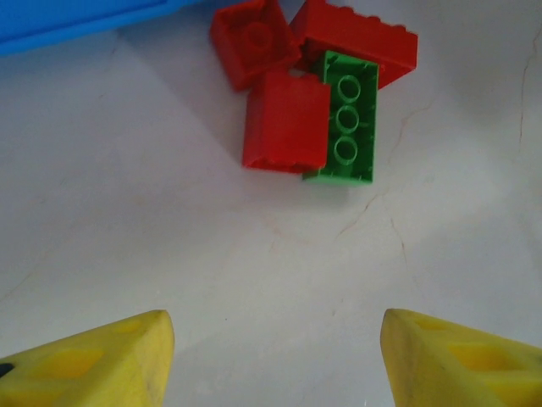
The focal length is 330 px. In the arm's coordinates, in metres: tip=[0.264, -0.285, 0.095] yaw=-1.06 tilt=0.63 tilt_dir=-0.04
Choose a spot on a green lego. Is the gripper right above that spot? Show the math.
Green lego: at (352, 76)
Going straight down, the gripper lands at: (222, 286)
Offset right in the image ≈ 0.062 m
Offset up in the image ≈ 0.105 m
Image right, in the arm's axes = (cos(yaw), sin(yaw)) = (cos(-1.06), sin(-1.06)) = (0.489, -0.872)
Image up, in the arm's axes = (-sin(yaw), cos(yaw)) = (0.872, 0.489)
Move = offset right × image right + offset up × image up = 0.062 × (0.489, -0.872) + 0.105 × (0.872, 0.489) = (0.122, -0.003) m
Goal = tip + move = (0.264, -0.285) + (0.122, -0.003) = (0.386, -0.288) m
Length of the move = √(0.122² + (-0.003)²) = 0.122 m
Lined up (within 0.02 m)? 0.122 ≥ 0.02, so no
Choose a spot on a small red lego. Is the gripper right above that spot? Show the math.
Small red lego: at (252, 38)
Going straight down, the gripper lands at: (222, 286)
Offset right in the image ≈ 0.009 m
Offset up in the image ≈ 0.114 m
Image right, in the arm's axes = (cos(yaw), sin(yaw)) = (cos(-1.06), sin(-1.06)) = (0.489, -0.872)
Image up, in the arm's axes = (-sin(yaw), cos(yaw)) = (0.872, 0.489)
Move = offset right × image right + offset up × image up = 0.009 × (0.489, -0.872) + 0.114 × (0.872, 0.489) = (0.104, 0.048) m
Goal = tip + move = (0.264, -0.285) + (0.104, 0.048) = (0.368, -0.237) m
Length of the move = √(0.104² + 0.048²) = 0.115 m
Lined up (within 0.02 m)? 0.115 ≥ 0.02, so no
